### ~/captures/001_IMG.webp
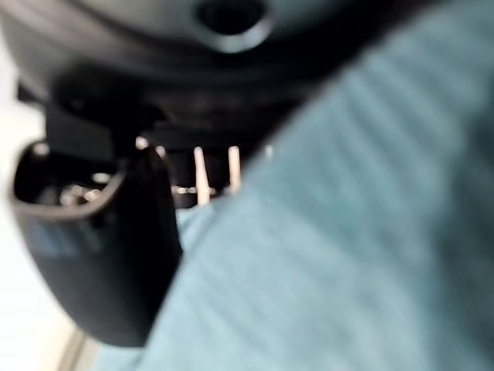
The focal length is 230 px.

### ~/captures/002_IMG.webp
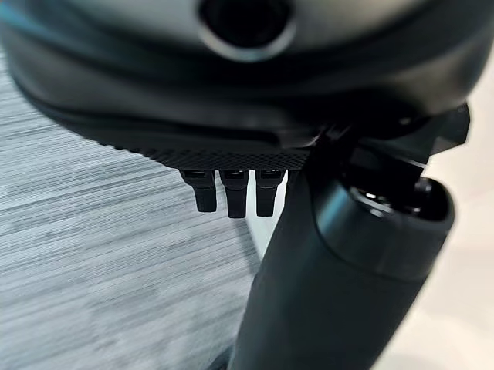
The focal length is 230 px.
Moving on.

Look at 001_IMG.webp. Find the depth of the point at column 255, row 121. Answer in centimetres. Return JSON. {"value_cm": 6.1}
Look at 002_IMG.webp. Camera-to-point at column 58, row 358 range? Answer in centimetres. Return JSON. {"value_cm": 52.5}
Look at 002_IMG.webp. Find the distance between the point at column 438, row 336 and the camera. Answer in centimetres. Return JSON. {"value_cm": 20.2}
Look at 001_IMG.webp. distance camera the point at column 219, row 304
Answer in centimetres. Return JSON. {"value_cm": 5.2}
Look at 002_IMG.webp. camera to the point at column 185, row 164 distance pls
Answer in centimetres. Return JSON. {"value_cm": 8.7}
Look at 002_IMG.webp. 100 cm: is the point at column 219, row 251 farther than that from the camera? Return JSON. {"value": false}
